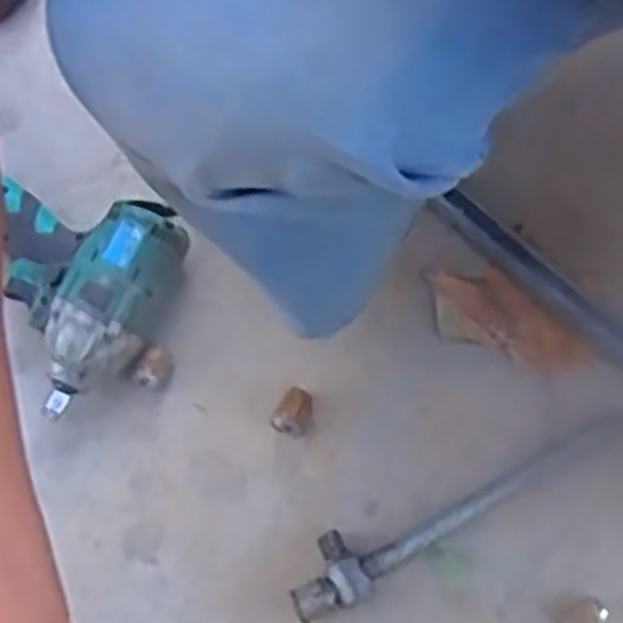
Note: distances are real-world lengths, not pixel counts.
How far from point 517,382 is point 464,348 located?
0.140 feet

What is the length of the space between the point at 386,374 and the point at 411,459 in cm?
6.1

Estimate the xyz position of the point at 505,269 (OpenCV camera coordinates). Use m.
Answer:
(0.133, -0.029, 0.632)

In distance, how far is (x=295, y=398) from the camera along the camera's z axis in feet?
2.026

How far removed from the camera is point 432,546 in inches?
23.10

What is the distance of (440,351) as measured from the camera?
633mm

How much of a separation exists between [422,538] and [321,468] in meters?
0.082

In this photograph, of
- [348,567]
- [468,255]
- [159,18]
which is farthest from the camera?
[468,255]

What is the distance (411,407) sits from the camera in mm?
625

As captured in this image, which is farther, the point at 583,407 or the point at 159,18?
the point at 583,407

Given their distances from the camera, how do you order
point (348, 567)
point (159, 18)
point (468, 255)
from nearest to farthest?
point (159, 18)
point (348, 567)
point (468, 255)

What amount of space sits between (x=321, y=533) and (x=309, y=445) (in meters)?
0.058

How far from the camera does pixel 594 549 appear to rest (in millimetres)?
584

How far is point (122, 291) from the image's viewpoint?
61.6 cm

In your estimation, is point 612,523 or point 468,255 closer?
point 612,523

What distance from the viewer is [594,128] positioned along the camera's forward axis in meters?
0.695

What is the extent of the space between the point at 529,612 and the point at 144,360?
0.973 feet

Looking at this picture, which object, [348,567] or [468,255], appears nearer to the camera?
[348,567]

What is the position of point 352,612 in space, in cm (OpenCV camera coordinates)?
(2.6, 18.8, 58.7)

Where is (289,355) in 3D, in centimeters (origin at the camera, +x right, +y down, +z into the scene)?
(-1.4, 3.0, 64.6)

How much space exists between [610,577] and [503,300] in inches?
7.55

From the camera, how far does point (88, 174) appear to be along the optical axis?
27.51 inches

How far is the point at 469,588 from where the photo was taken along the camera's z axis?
58.2cm
